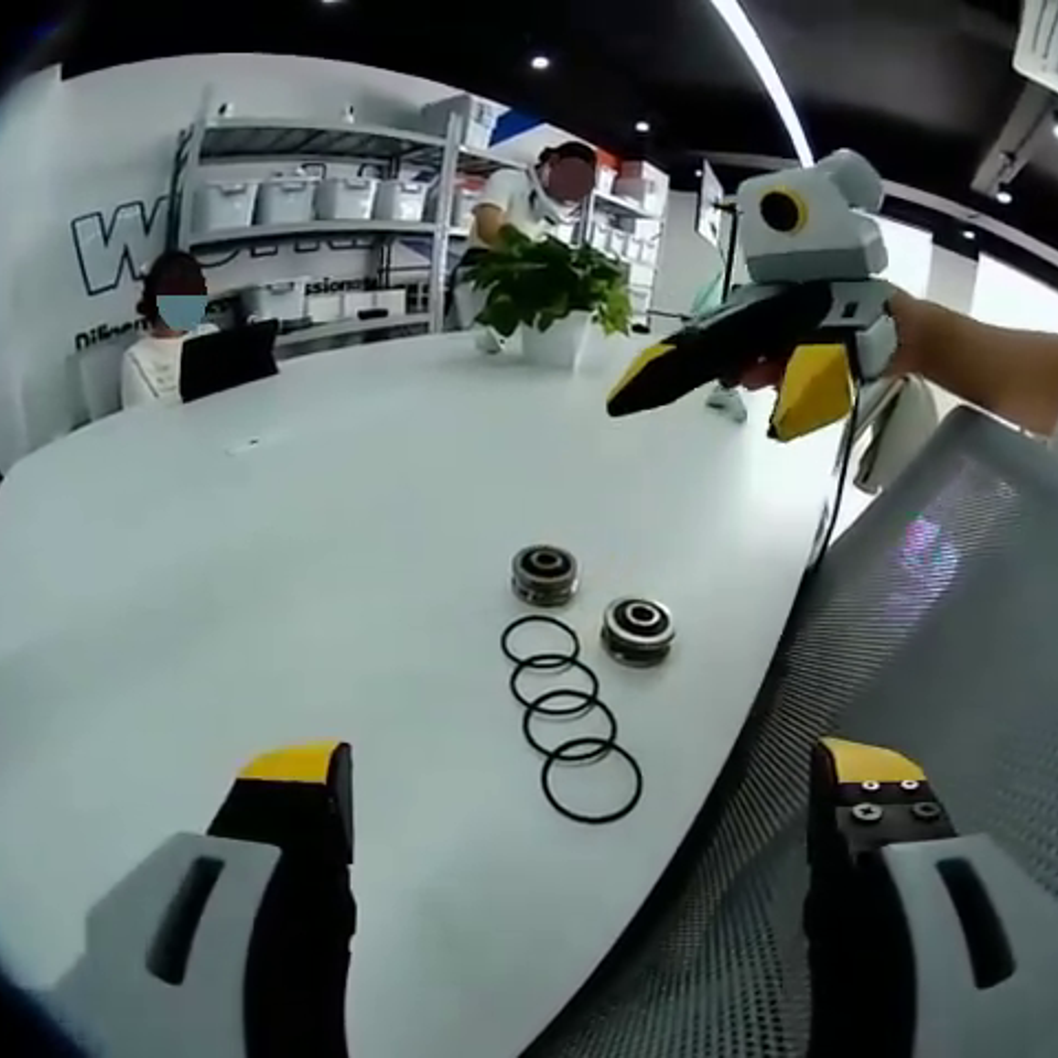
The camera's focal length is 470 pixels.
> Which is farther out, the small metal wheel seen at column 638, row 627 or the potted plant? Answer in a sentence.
Comparing the potted plant and the small metal wheel seen at column 638, row 627, the more distant object is the potted plant.
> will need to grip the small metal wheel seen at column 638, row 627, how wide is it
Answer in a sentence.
The physical width of the small metal wheel seen at column 638, row 627 comes out to 3.9 cm.
